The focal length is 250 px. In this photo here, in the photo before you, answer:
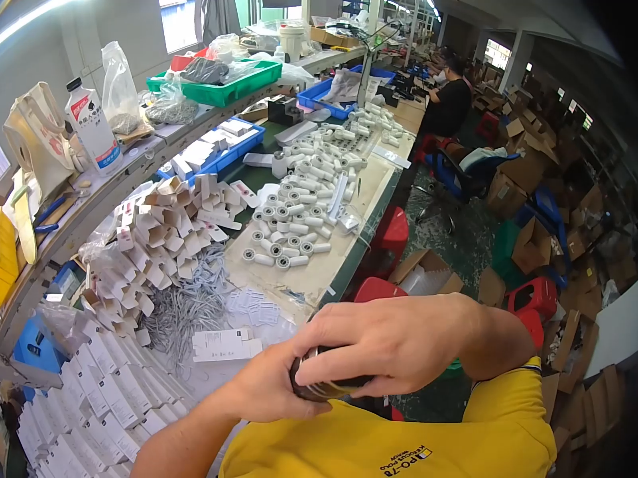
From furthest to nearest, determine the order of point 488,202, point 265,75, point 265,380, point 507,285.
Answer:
1. point 488,202
2. point 507,285
3. point 265,75
4. point 265,380

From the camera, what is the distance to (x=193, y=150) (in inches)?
40.00

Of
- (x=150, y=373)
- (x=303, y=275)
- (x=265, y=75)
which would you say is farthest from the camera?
(x=303, y=275)

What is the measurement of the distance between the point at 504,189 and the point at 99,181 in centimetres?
293.6

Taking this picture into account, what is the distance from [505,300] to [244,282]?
2.097 metres

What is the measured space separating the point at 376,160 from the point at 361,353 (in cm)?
120.2

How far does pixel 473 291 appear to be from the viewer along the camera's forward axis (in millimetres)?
1626

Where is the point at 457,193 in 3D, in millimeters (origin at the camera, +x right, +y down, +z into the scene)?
(1039, -337, 1589)

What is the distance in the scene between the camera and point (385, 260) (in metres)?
1.686

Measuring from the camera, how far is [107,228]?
0.696 m

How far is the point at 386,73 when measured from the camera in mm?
1910

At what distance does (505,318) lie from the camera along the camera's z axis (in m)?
0.200

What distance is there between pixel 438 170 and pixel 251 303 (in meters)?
1.647

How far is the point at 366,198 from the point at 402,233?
1.304 ft

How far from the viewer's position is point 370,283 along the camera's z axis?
1.108m

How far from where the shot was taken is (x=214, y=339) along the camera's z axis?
60.8cm

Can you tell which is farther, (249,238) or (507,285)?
(507,285)

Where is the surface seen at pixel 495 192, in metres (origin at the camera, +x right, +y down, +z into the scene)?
(1.890, -0.490, 2.063)

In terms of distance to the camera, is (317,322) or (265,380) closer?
(317,322)

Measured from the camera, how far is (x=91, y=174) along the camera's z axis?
1.073ft

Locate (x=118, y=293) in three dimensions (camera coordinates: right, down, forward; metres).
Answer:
(-0.566, 0.157, 0.512)

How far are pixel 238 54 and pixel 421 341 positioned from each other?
0.824 m

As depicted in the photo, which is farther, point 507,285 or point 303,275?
point 507,285
